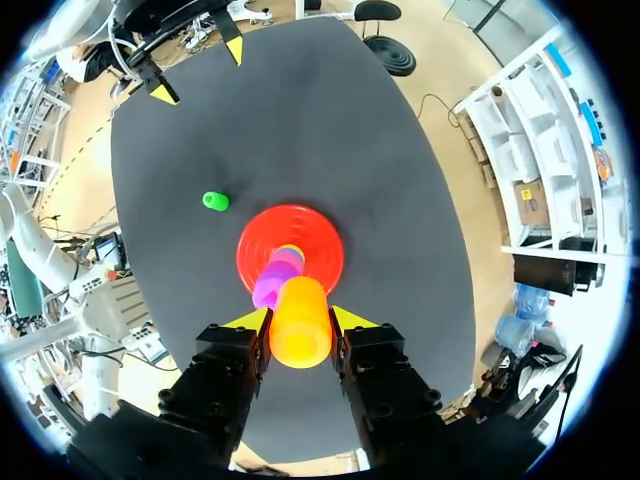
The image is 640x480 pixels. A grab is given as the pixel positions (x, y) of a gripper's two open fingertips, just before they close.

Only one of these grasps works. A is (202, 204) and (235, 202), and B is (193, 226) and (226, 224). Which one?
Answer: A

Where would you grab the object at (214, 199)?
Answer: [[214, 215], [223, 188]]

